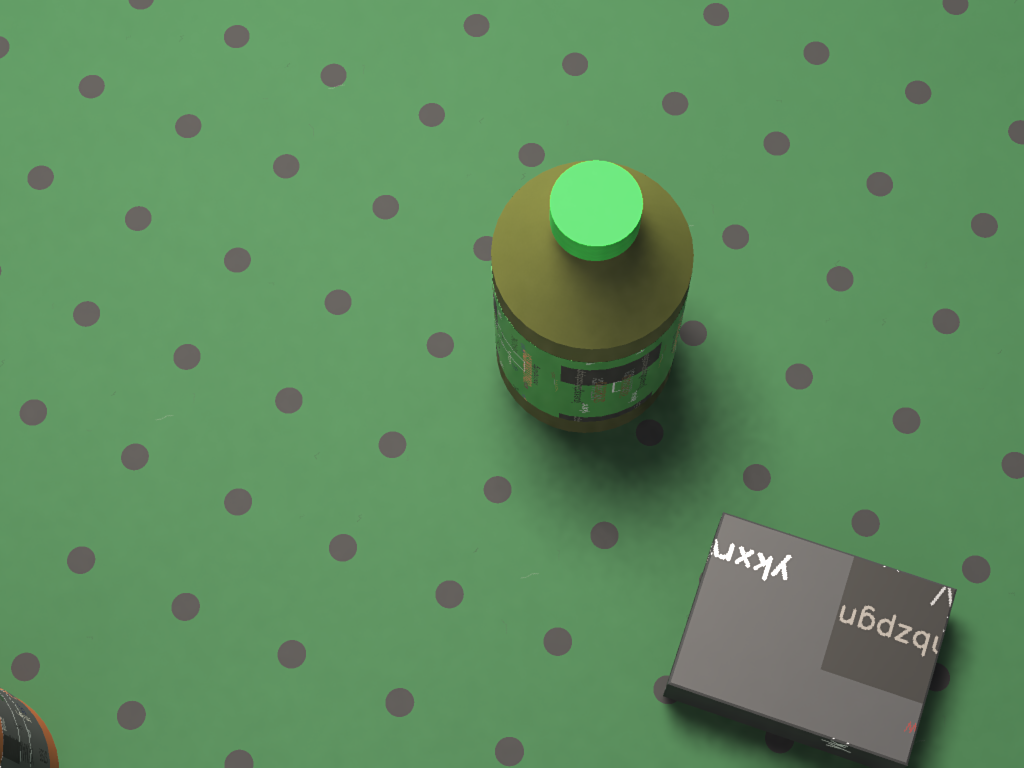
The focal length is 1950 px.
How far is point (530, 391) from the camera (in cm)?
72.9
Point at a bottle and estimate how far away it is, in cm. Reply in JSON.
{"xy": [589, 293], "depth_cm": 64.8}
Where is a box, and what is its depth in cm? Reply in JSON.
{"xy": [811, 643], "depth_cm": 70.0}
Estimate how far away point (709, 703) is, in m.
0.705
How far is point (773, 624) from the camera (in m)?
0.702
